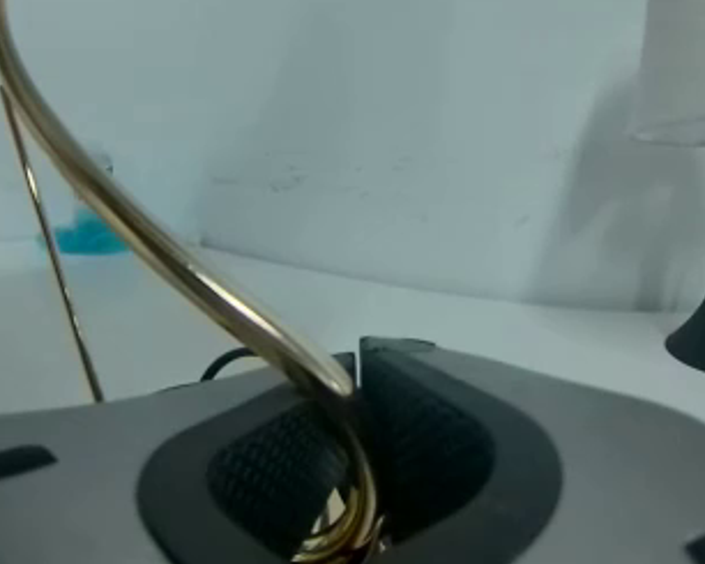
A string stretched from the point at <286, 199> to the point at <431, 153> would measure 9 in.
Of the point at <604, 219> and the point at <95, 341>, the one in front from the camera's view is the point at <95, 341>.
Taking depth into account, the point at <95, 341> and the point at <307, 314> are 8 in apart.
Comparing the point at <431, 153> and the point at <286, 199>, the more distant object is the point at <286, 199>.
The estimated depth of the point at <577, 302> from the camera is 15 in.
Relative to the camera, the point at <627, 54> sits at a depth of 11 in.
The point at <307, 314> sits 16 in from the camera.
